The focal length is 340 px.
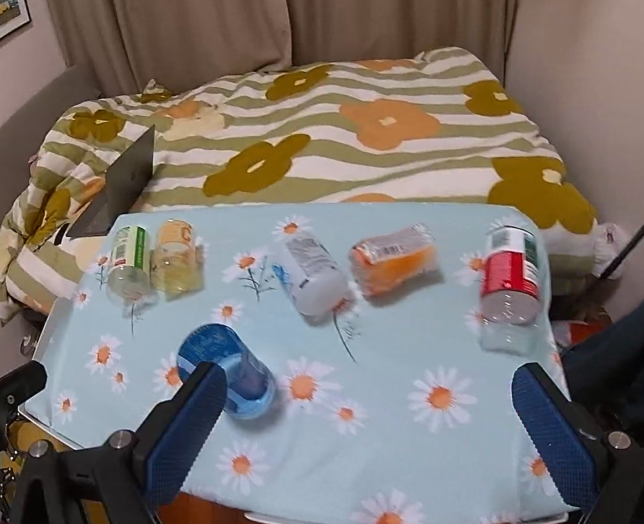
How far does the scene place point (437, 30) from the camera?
127.8cm

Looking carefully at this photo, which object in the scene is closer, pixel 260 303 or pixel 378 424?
pixel 378 424

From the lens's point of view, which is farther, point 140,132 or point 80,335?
point 140,132

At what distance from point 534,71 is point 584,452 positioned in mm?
1413

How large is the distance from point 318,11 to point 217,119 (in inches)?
28.08

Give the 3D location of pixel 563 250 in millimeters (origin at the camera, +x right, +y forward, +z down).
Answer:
(439, 509, -23)

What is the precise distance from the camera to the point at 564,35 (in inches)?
27.86

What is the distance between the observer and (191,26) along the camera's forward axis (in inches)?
48.84

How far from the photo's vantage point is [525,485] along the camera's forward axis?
0.211 meters

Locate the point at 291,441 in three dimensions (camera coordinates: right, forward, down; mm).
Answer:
(-33, 291, 169)

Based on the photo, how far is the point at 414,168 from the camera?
28.93 inches

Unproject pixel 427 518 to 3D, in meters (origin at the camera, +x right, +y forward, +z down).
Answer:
(0.083, 0.222, 0.222)

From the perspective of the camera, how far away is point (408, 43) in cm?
135.7

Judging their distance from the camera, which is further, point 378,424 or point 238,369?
point 378,424

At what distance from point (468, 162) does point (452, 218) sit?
29.2cm

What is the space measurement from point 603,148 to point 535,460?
888 mm

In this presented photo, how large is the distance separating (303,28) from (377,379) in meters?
1.517

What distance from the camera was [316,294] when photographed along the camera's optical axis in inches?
13.38

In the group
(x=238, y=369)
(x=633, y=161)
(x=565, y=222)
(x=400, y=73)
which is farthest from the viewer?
(x=400, y=73)

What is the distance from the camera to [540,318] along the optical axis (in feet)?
0.915

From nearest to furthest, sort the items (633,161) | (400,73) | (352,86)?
(633,161) < (352,86) < (400,73)

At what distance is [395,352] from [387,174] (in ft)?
1.728

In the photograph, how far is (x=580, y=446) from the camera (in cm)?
5.7
